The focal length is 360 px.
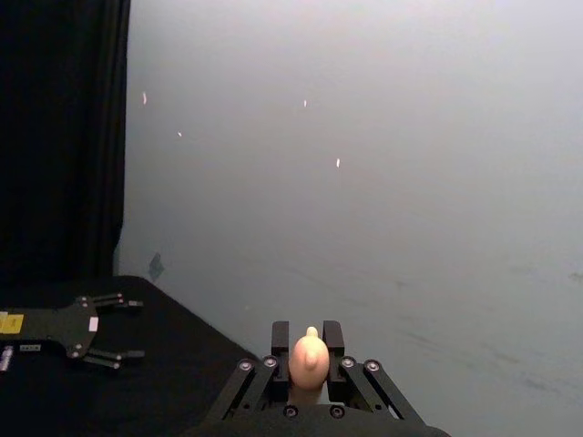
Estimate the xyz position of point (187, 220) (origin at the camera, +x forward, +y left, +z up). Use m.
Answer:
(0.787, 0.225, -0.004)

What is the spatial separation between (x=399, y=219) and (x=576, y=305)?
197mm

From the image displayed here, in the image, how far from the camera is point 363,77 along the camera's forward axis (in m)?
0.488

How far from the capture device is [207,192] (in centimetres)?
73.5

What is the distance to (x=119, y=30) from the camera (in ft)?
3.067

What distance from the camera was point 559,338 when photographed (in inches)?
13.81

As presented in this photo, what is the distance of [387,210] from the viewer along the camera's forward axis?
471mm

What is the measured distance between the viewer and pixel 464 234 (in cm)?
40.9

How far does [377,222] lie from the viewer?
1.576 feet

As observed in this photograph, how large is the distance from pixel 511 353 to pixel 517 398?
0.046m

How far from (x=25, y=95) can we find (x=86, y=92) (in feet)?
0.452

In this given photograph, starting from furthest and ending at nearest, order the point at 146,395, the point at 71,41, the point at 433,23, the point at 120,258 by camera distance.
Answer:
the point at 120,258
the point at 71,41
the point at 146,395
the point at 433,23

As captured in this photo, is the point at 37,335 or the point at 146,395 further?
the point at 146,395

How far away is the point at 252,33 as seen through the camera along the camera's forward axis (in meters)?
0.634

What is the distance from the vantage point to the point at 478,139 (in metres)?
0.395

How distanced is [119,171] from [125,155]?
0.048m

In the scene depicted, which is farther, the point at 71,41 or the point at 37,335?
the point at 71,41

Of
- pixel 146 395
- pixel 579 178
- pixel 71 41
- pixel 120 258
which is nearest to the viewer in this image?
pixel 579 178

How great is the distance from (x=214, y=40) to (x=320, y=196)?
1.340ft

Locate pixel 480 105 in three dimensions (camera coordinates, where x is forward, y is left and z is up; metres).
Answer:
(0.392, -0.210, 0.125)

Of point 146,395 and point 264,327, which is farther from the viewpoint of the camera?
point 264,327

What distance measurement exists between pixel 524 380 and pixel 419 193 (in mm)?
229

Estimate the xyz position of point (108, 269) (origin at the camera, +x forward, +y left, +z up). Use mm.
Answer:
(1019, 516, -146)
